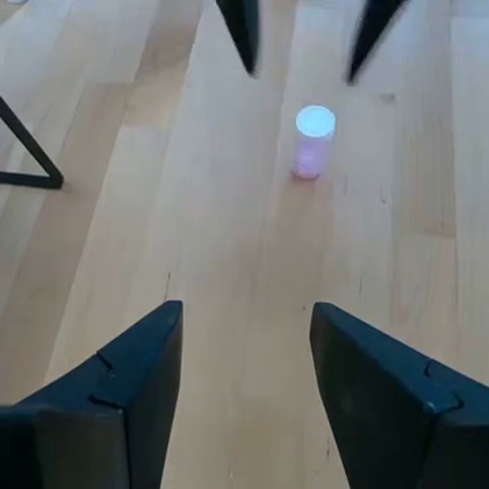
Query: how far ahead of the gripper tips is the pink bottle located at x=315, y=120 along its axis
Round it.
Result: 22 centimeters
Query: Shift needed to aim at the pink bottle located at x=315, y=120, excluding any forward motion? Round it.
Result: 6 centimeters to the right; 4 centimeters up
